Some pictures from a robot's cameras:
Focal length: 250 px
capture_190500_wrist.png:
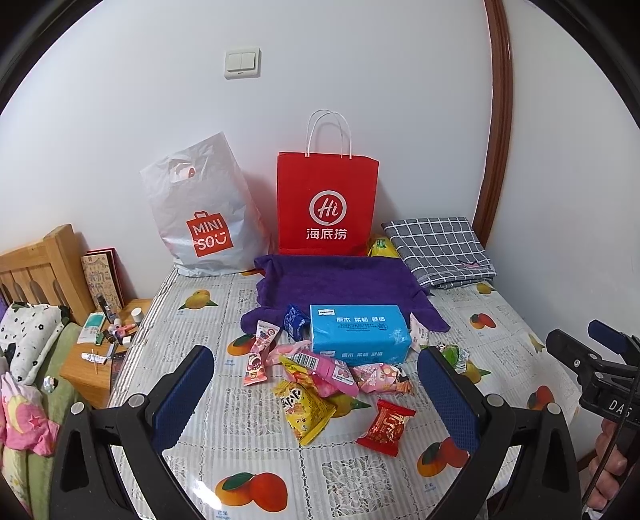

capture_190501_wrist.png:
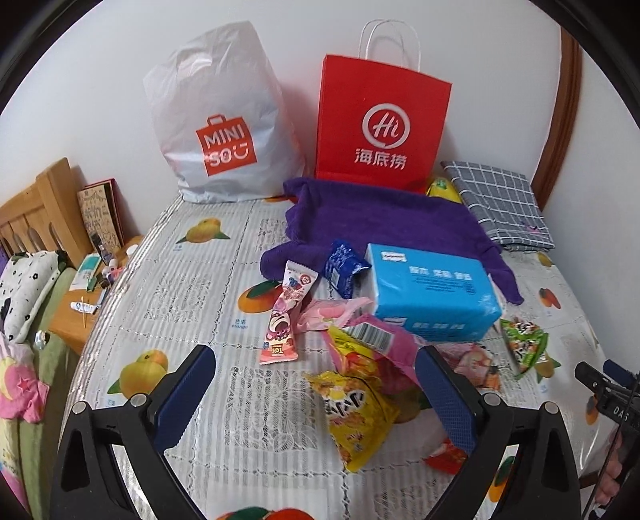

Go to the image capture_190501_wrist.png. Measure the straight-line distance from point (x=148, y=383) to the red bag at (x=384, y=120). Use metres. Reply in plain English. ~0.488 m
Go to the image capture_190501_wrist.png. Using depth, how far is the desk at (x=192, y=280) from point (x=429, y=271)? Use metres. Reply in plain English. Looks like 0.276 m.
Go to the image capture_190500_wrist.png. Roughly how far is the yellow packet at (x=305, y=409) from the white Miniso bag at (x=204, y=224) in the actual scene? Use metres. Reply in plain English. They're about 0.418 m apart.
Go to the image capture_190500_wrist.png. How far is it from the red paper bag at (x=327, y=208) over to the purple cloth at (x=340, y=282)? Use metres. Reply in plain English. Close to 0.171 m.
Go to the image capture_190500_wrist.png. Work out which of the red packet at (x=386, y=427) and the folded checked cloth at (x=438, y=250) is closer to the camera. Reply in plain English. the red packet
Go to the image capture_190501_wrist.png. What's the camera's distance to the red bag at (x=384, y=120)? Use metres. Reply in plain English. The depth is 0.342 m.
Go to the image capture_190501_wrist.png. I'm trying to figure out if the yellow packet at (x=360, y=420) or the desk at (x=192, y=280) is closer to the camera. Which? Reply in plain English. The yellow packet is nearer the lens.
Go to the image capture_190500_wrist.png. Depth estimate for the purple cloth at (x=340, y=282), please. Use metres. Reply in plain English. That's 0.560 m.
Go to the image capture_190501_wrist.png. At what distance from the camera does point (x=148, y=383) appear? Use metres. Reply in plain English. Depth: 0.181 m.
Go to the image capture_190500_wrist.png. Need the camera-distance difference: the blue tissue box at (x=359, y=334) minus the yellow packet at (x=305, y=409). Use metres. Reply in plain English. About 0.091 m.
